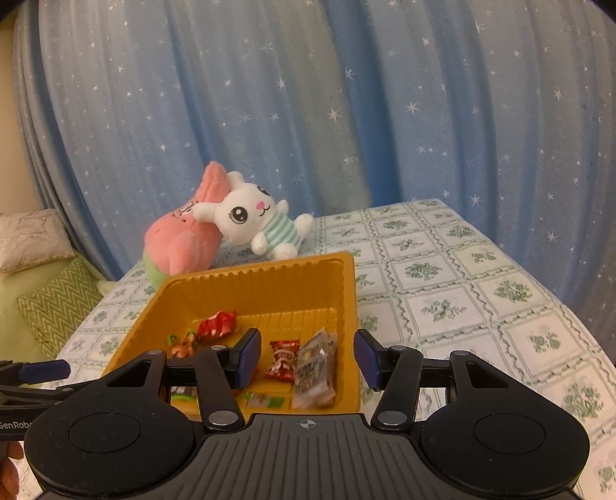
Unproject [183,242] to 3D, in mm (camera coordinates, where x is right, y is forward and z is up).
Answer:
(-193, 420, 36)

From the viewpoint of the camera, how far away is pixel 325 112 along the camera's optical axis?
545 millimetres

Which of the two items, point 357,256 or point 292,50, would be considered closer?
point 357,256

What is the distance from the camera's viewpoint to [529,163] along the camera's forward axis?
51.2 cm

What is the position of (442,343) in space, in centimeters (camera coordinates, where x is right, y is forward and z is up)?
(14.1, 27.1, -8.1)

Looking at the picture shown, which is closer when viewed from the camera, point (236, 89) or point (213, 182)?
point (213, 182)

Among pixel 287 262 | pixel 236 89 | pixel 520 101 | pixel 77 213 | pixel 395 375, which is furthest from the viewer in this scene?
pixel 77 213

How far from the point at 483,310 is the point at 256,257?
401 mm

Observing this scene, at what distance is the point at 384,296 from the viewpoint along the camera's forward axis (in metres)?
0.358

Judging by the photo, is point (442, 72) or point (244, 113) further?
point (244, 113)

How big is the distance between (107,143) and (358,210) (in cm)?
93.8

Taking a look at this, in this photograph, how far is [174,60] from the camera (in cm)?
62.4

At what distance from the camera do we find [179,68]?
64.6cm

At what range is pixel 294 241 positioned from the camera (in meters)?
0.481

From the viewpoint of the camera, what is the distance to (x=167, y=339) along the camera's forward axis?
13.37 inches

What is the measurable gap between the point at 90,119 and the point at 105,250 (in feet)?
2.052

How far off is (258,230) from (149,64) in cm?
70.0

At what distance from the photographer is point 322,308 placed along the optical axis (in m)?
0.359

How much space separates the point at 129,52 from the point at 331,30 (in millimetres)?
657

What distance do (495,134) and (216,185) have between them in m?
0.631

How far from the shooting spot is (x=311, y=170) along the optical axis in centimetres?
67.2

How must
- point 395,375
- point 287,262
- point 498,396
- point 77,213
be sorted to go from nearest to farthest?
point 498,396 < point 395,375 < point 287,262 < point 77,213

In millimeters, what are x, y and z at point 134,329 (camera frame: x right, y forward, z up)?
(-213, 301, -78)
